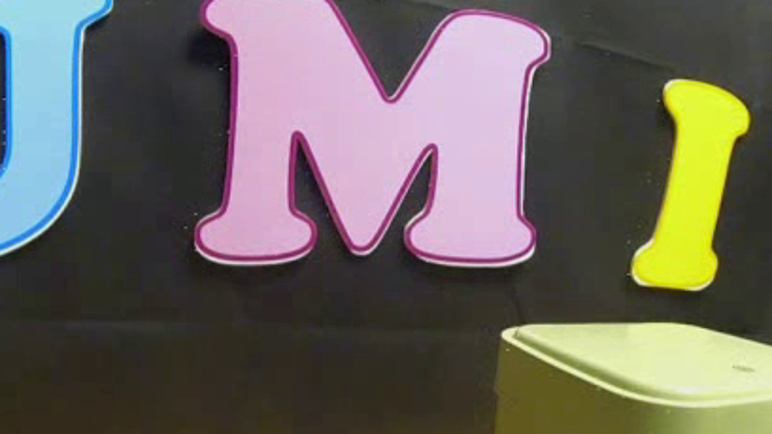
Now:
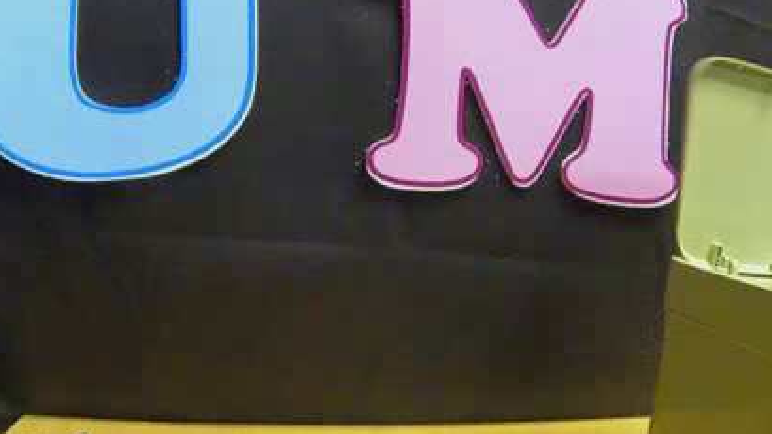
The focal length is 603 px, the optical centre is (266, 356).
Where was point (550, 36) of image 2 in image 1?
[391, 91]
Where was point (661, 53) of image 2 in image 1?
[517, 100]
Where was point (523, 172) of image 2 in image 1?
[362, 239]
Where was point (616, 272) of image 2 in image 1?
[467, 336]
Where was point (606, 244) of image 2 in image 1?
[457, 307]
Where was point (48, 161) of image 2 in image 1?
out of view
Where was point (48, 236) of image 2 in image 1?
out of view
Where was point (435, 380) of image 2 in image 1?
out of view
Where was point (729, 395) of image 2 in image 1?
out of view
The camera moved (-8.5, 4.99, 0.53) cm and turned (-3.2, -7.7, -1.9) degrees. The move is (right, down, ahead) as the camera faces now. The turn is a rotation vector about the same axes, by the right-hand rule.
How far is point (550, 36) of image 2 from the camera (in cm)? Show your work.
Match in image 1: (391, 91)
Lens distortion: too large to triangulate
Estimated depth ≈ 48.2 cm
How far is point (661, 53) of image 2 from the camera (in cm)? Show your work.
Match in image 1: (517, 100)
Lens distortion: too large to triangulate
Estimated depth ≈ 47.6 cm
